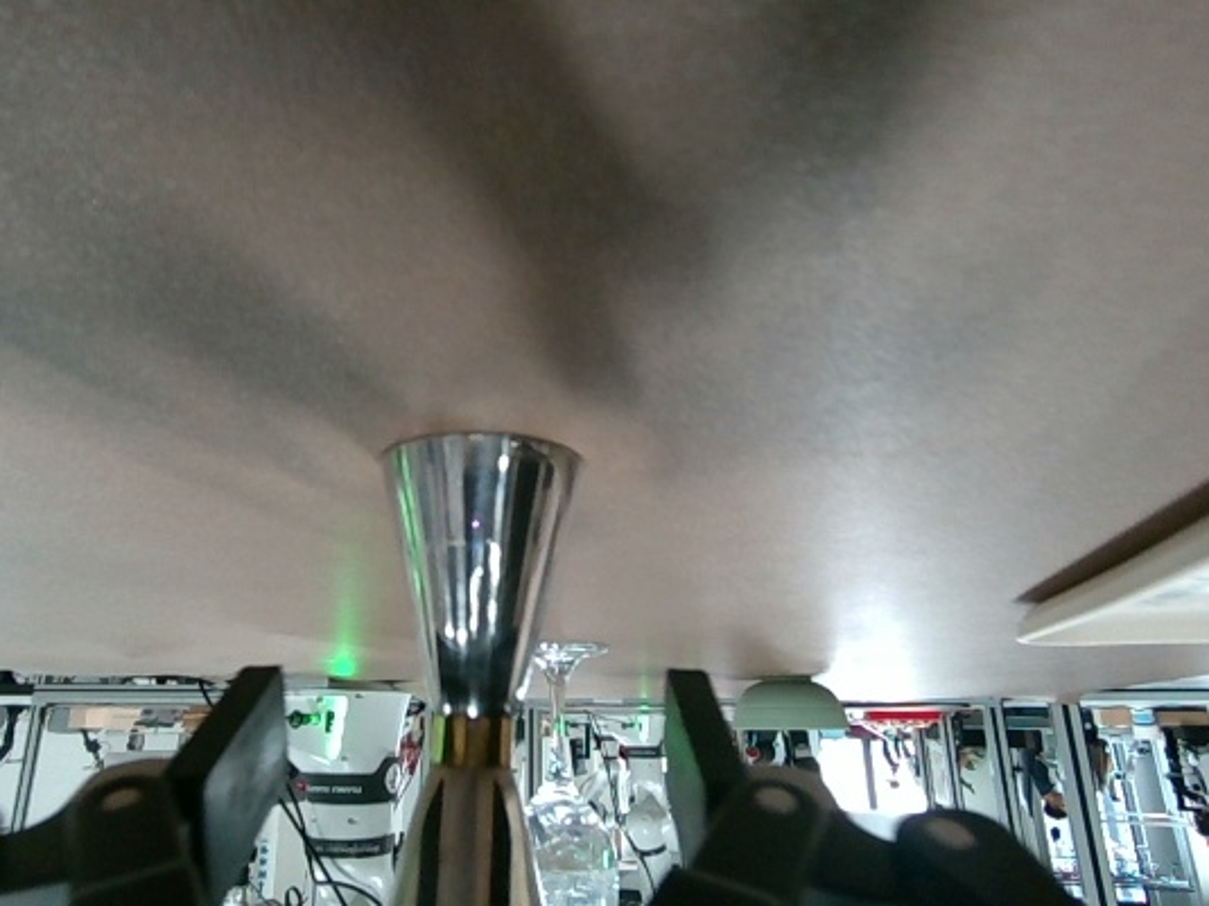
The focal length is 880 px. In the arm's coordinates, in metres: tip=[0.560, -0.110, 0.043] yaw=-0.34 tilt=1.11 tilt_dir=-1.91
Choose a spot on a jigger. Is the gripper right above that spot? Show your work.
Jigger: at (482, 498)
Going straight down, the gripper lands at: (474, 477)
Error right in the picture ≈ 0.003 m
Error up in the picture ≈ 0.021 m (measured parallel to the ground, though from here the point appears below the landing spot)
Picture right, in the arm's axes = (cos(yaw), sin(yaw)) = (cos(-0.34), sin(-0.34)) = (0.943, -0.333)
Picture up, in the arm's axes = (-sin(yaw), cos(yaw)) = (0.333, 0.943)
Move = error right × picture right + error up × picture up = 0.003 × (0.943, -0.333) + 0.021 × (0.333, 0.943) = (0.010, 0.019) m
Goal = tip + move = (0.560, -0.110) + (0.010, 0.019) = (0.570, -0.091) m
Length of the move = √(0.010² + 0.019²) = 0.021 m
Lined up (within 0.02 m)? 0.021 ≥ 0.02, so no
